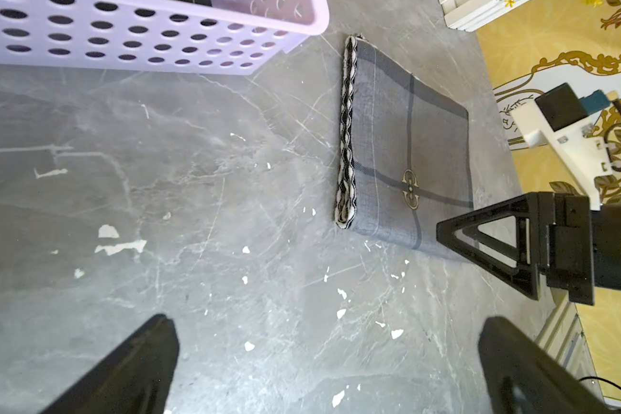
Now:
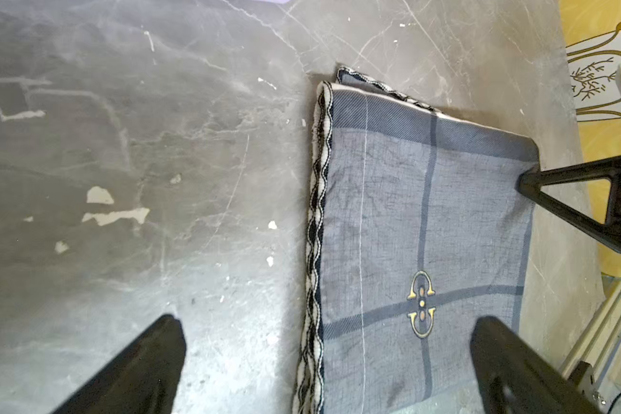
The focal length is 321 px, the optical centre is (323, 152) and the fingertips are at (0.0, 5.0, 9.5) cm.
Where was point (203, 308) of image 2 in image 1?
[191, 320]
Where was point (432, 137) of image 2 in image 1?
[374, 175]
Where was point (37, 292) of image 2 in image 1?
[60, 309]
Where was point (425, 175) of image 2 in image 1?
[371, 203]
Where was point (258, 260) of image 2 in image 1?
[235, 279]
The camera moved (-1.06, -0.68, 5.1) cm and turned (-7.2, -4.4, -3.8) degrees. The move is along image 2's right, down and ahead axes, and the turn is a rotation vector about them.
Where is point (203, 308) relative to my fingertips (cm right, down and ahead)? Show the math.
In image 1: (191, 320)
Lens distortion: small
Without the rotation = (191, 320) rotated by (7.2, 4.4, 3.8) degrees = (216, 260)
Parallax in y = 260 - 308 = -48 px
Pixels from centre = 260 - 152 = 108 px
Depth = (focal length * move down - pixels from centre * move ahead) / parallax = (321 * (-0.68) - 108 * 5.1) / (-48) = (-218.28 - 550.8) / (-48) = -769.08 / (-48) = 16.0 cm
Right of the camera ~ -6.0 cm
Down from the camera ~ 7.3 cm
From the fingertips = (right, down, depth) - fingertips = (-6.0, 7.3, 16.0) - (0.0, 5.0, 9.5) = (-6.0, 2.3, 6.5) cm
If I closed now, would that point be between the fingertips? no
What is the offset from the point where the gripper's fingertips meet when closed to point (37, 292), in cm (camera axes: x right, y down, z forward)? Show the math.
In image 1: (60, 309)
Lens distortion: small
Without the rotation = (60, 309) rotated by (7.2, 4.4, 3.8) degrees = (102, 240)
Parallax in x = 102 - 37 = 65 px
Pixels from centre = 102 - 323 = -221 px
Depth = (focal length * move right - pixels from centre * move ahead) / parallax = (321 * (-1.06) - (-221) * 5.1) / 65 = (-340.26 - (-1127.1)) / 65 = 786.84 / 65 = 12.1 cm
Right of the camera ~ -10.8 cm
Down from the camera ~ 5.0 cm
From the fingertips = (right, down, depth) - fingertips = (-10.8, 5.0, 12.1) - (0.0, 5.0, 9.5) = (-10.8, 0.0, 2.6) cm
If I closed now, would that point be between the fingertips? no
